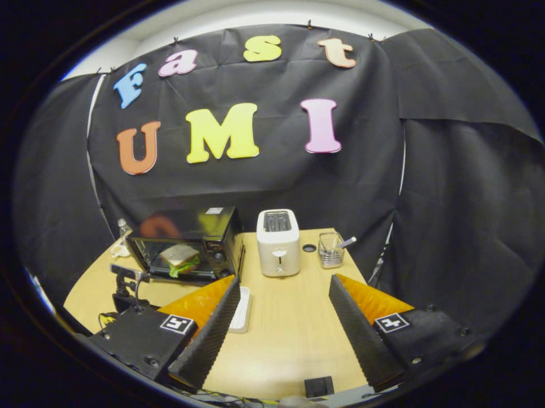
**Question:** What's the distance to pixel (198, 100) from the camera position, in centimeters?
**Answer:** It's about 70 cm away.

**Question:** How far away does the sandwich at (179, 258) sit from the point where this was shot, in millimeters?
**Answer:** The camera is 503 mm from the sandwich at (179, 258).

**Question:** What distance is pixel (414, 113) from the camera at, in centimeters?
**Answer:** Pixel (414, 113) sits about 55 cm away.

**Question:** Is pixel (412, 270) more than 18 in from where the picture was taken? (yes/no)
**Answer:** yes

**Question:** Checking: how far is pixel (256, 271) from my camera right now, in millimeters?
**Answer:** About 563 mm.

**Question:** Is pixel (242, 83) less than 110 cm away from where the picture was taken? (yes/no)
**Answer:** yes

